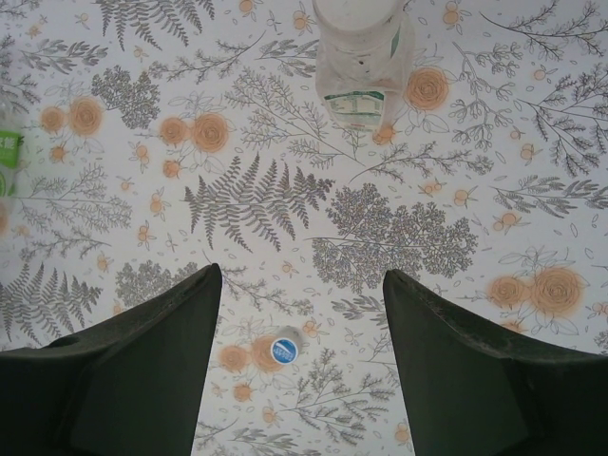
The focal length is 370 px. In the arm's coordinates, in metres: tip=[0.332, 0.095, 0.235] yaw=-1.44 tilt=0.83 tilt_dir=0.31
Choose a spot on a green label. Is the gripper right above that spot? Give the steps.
Green label: at (9, 138)
Where the gripper would land: (346, 234)
Offset right in the image ≈ -0.365 m
Offset up in the image ≈ 0.098 m
Image right, in the arm's axes = (cos(yaw), sin(yaw)) = (cos(-1.44), sin(-1.44)) = (0.130, -0.991)
Image up, in the arm's axes = (-sin(yaw), cos(yaw)) = (0.991, 0.130)
Move = offset right × image right + offset up × image up = -0.365 × (0.130, -0.991) + 0.098 × (0.991, 0.130) = (0.050, 0.374) m
Target = tip + move = (0.332, 0.095) + (0.050, 0.374) = (0.382, 0.469) m
Length of the move = √(0.050² + 0.374²) = 0.377 m
Lined up (within 0.02 m)? 0.377 ≥ 0.02, so no
